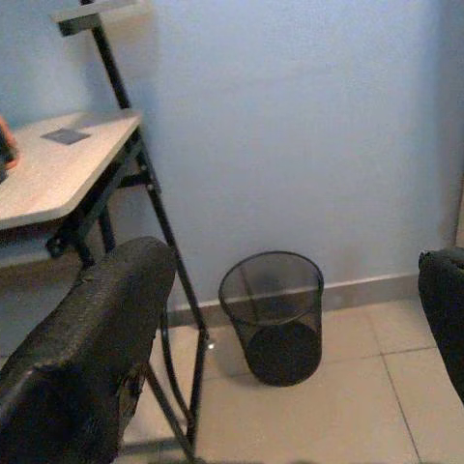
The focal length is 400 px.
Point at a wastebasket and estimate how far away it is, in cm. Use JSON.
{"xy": [279, 345], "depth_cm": 93.8}
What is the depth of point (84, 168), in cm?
58.7
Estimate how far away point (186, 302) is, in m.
1.147
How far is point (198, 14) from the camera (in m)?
0.788
